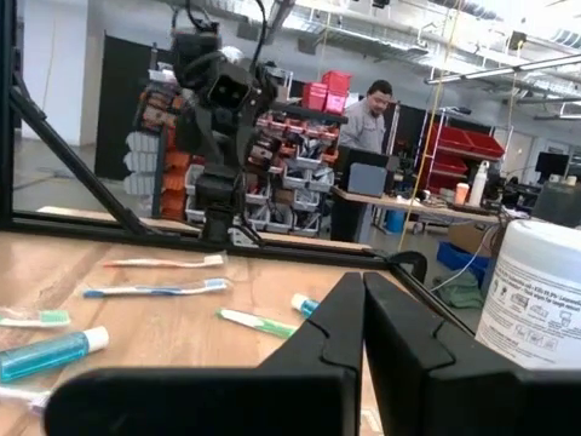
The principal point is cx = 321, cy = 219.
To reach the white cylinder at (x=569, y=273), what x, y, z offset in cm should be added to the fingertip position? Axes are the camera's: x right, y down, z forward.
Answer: [17.9, 2.2, 19.0]
